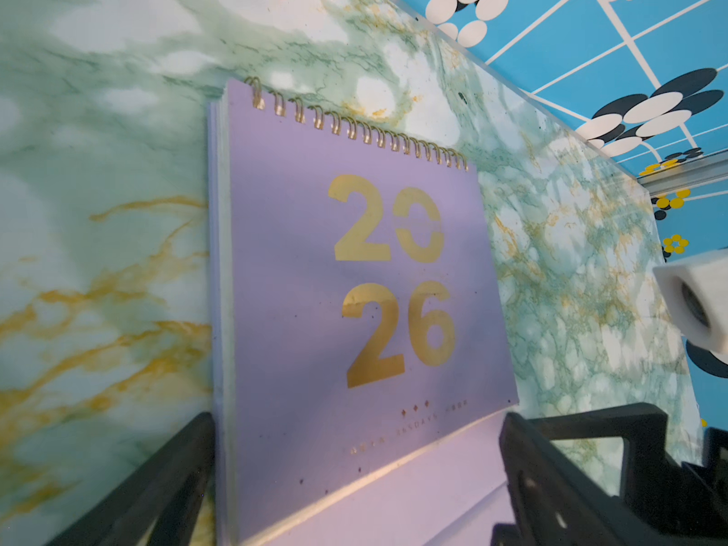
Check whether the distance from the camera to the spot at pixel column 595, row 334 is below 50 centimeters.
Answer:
Yep
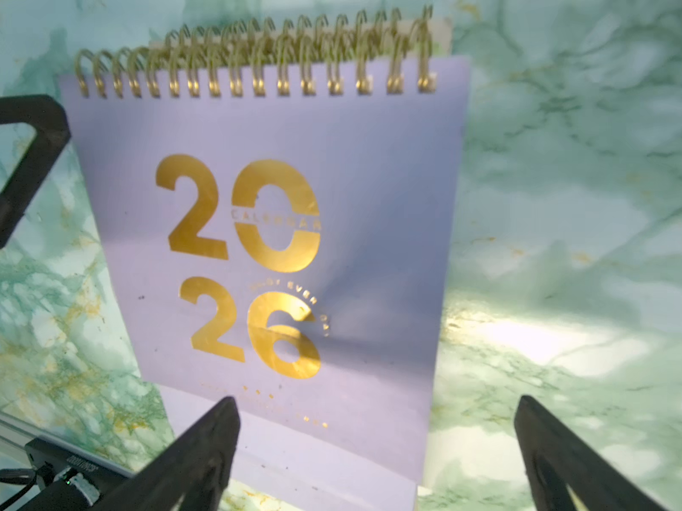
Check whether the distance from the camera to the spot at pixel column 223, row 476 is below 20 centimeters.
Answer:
Yep
